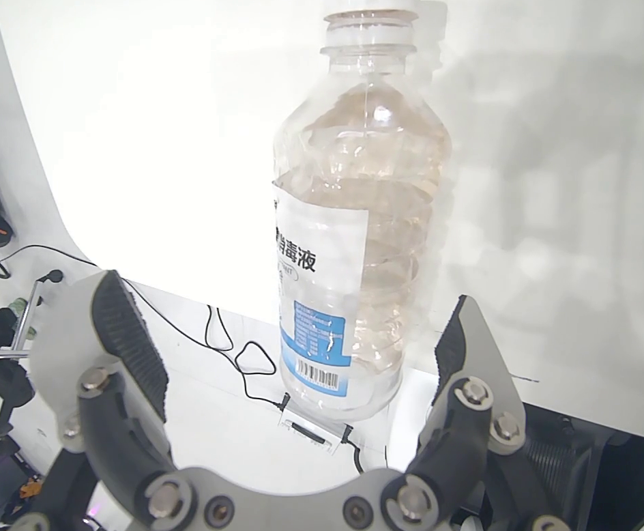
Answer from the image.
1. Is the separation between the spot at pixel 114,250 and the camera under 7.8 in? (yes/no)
No
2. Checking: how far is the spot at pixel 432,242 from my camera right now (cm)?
Roughly 16.7 cm
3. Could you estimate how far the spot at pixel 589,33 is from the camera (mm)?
Roughly 115 mm
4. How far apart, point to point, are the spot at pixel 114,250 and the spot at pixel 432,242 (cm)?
Roughly 25.3 cm
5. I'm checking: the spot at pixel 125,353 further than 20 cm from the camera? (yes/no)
No
